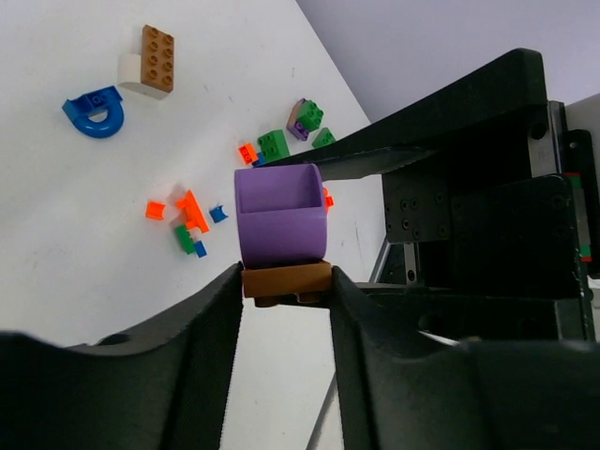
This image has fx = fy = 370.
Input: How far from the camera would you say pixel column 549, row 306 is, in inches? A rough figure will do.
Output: 4
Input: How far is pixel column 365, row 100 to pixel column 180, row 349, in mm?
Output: 740
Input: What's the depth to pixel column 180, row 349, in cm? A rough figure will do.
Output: 7
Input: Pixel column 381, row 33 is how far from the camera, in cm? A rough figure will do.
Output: 63
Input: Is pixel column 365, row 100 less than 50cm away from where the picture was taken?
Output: no
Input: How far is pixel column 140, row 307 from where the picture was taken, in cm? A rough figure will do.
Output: 35
